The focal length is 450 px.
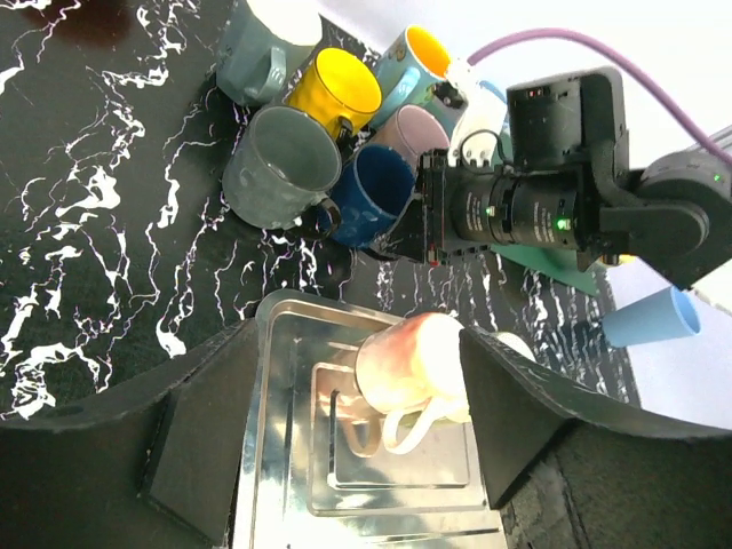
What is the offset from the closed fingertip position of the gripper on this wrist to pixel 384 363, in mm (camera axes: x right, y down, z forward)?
(18, 59, 264)

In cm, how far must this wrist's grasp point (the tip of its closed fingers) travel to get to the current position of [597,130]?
22.1

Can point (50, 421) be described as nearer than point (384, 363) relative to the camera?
Yes

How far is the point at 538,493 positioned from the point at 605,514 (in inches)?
0.90

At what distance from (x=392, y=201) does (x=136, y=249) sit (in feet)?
0.860

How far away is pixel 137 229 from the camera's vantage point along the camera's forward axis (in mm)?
371

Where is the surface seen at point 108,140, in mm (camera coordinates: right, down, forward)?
(-226, -121, 384)

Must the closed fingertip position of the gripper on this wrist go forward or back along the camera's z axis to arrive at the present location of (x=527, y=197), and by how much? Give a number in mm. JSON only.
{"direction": "forward", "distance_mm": 169}

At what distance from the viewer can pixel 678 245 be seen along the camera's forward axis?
25.4 cm

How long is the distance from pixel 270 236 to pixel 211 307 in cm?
10.0

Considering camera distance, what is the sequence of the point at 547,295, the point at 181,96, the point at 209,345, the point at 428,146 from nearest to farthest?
the point at 209,345 → the point at 181,96 → the point at 428,146 → the point at 547,295

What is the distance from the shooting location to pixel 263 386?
0.378 metres

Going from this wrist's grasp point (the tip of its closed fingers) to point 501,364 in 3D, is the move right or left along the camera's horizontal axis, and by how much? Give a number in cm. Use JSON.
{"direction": "right", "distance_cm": 3.5}

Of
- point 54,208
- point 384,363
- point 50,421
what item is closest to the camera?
point 50,421

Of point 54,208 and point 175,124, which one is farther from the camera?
point 175,124

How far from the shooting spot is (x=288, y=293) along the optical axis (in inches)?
16.70

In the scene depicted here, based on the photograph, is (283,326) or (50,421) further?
(283,326)

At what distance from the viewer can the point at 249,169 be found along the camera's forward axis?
0.379 meters

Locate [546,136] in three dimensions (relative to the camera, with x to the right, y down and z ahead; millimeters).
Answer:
(116, -92, 287)

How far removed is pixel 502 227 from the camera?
13.33 inches

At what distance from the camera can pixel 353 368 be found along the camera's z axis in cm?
44.6

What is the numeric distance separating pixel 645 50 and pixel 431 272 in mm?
524

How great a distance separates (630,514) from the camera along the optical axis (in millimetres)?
60

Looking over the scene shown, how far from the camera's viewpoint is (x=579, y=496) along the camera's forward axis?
0.070 metres

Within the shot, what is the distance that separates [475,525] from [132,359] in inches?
14.65

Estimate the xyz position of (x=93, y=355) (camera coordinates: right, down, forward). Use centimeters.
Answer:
(-19.8, 5.5, 31.8)

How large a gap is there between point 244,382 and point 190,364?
2.9 centimetres
